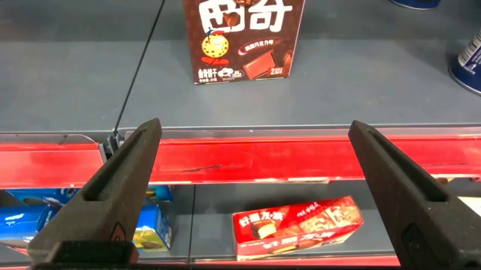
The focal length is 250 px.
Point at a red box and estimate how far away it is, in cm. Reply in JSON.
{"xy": [297, 225], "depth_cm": 46.2}
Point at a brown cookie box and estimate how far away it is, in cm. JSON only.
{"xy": [243, 37], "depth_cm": 20.6}
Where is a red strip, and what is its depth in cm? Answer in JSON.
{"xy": [240, 157], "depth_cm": 21.2}
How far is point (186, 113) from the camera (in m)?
0.22
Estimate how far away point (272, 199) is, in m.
0.60
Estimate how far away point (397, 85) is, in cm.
24.6
